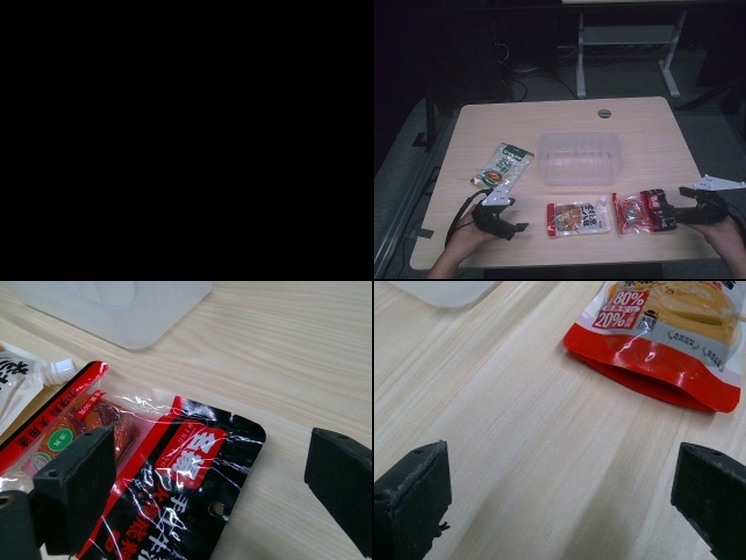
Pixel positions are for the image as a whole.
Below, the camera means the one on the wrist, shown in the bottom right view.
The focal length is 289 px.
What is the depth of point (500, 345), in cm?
16.3
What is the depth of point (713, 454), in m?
0.084
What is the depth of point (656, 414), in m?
0.147
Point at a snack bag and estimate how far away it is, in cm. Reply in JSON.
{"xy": [666, 340], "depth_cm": 14.6}
